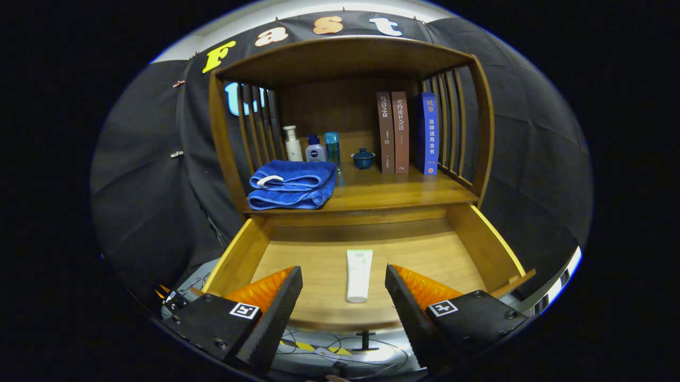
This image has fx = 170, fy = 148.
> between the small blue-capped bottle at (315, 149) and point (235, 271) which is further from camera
The small blue-capped bottle at (315, 149).
